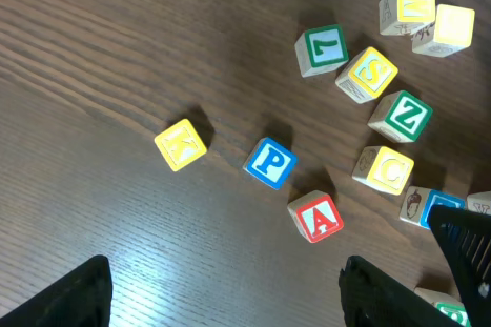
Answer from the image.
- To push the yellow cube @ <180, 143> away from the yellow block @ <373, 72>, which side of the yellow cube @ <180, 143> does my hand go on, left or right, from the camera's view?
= right
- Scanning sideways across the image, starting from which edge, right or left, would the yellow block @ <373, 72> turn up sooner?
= right
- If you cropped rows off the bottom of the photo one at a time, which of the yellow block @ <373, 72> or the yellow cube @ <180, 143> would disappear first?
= the yellow cube
